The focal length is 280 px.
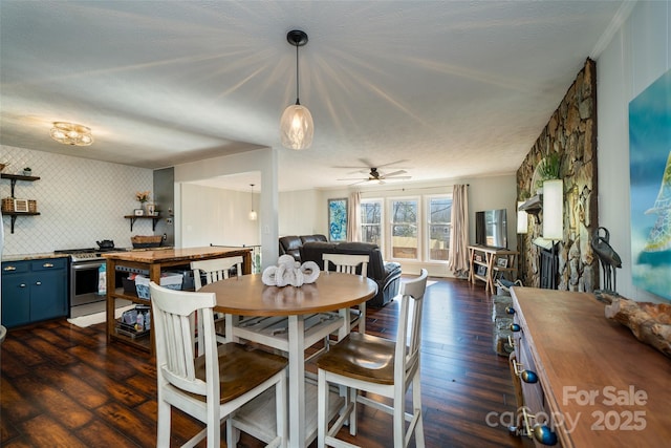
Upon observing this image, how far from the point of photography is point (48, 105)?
262 centimetres

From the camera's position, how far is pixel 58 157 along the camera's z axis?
425 centimetres

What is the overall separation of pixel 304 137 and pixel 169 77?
1228 millimetres

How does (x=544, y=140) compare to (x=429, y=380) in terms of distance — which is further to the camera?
(x=544, y=140)

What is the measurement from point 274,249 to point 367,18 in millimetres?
3142

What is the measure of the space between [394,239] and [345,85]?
5.71m

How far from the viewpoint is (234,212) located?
784cm

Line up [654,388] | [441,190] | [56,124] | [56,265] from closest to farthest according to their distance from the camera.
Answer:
[654,388] < [56,124] < [56,265] < [441,190]

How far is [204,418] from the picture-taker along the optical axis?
1.17 m

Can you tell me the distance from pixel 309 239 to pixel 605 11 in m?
6.55

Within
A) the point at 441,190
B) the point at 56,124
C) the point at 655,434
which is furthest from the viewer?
the point at 441,190

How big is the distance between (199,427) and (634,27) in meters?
3.39

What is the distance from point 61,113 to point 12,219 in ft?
7.30

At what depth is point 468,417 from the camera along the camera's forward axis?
72.5 inches

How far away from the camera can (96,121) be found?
2.99m

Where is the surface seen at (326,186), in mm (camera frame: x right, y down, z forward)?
(-261, -1104, 8086)

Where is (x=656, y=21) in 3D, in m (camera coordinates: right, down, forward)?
(1.46, -0.92, 1.26)

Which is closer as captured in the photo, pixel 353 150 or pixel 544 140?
pixel 544 140

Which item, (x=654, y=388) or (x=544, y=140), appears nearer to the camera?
(x=654, y=388)

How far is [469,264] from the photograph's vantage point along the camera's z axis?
6.36 m

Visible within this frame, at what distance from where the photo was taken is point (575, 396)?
0.63 metres

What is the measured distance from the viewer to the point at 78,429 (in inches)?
68.4

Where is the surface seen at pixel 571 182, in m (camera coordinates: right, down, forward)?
(2.00, -0.35, 2.33)
